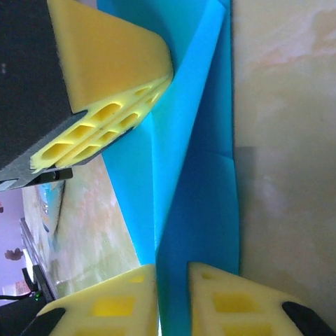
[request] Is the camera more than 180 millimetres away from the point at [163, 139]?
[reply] No
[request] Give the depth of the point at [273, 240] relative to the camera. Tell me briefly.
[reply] It's 75 millimetres away.
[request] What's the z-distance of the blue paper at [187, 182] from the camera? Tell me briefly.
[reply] Approximately 95 millimetres.
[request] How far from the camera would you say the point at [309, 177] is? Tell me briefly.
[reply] Maybe 65 millimetres.
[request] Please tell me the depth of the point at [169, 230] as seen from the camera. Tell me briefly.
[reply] Looks like 98 millimetres.
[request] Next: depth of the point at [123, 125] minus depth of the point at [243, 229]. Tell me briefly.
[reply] It's 34 millimetres farther away.
